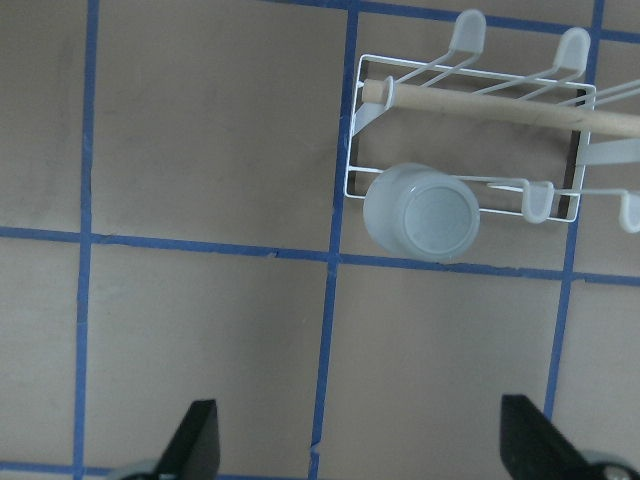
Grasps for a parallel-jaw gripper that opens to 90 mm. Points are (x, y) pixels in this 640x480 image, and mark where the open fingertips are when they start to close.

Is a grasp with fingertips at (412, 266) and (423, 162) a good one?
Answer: Yes

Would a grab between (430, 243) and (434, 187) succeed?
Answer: No

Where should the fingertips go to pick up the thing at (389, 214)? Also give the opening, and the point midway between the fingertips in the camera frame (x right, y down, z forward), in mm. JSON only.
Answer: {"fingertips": [[407, 270], [437, 159]], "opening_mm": 80, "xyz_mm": [70, -17, 324]}

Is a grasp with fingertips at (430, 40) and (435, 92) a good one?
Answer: Yes

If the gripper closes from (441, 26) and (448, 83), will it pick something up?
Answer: No

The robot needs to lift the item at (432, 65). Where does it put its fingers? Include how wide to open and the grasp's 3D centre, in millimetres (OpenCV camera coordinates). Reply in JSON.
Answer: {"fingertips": [[397, 47], [399, 78]], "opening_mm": 28, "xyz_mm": [72, -167, 437]}

